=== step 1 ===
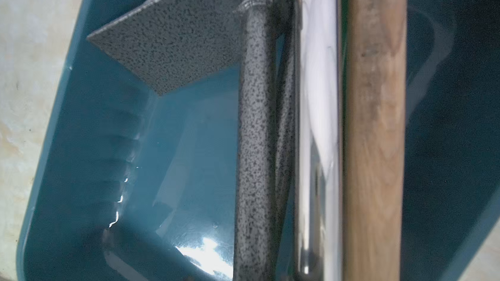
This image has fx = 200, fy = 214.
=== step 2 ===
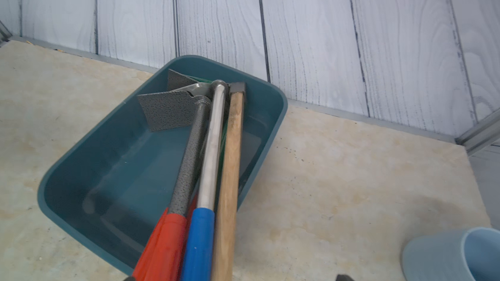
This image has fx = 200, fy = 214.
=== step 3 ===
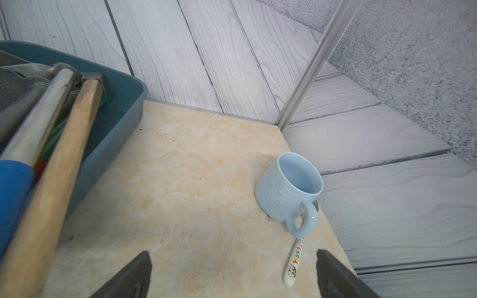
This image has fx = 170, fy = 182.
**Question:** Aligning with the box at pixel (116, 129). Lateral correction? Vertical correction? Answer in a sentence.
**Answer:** To point right at the box at pixel (116, 129), I need to shift 6.7 inches left and 0.7 inches up.

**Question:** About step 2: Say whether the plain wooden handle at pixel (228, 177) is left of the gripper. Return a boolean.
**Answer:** True

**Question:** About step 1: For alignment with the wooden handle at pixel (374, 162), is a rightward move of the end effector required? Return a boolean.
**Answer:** True

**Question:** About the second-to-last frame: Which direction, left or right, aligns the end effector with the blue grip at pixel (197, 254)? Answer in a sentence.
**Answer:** With respect to the fingers, the blue grip at pixel (197, 254) is located on the left.

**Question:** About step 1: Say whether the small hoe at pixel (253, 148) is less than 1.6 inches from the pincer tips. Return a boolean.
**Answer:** False

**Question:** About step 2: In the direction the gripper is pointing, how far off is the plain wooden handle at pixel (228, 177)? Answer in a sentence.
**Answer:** The forward distance from the fingertips along the tool axis to the plain wooden handle at pixel (228, 177) is 6.4 inches.

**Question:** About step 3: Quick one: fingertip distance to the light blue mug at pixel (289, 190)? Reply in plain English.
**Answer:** Distance from the fingertips to the light blue mug at pixel (289, 190): 7.5 inches.

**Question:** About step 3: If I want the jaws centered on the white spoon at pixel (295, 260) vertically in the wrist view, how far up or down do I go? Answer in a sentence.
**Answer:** The vertical component of the white spoon at pixel (295, 260)'s offset from the gripper axis, in the wrist image, is 6.5 inches down.

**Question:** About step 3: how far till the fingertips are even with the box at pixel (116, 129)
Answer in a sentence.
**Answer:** The along-axis distance from the fingertips to the box at pixel (116, 129) works out to 6.5 inches.

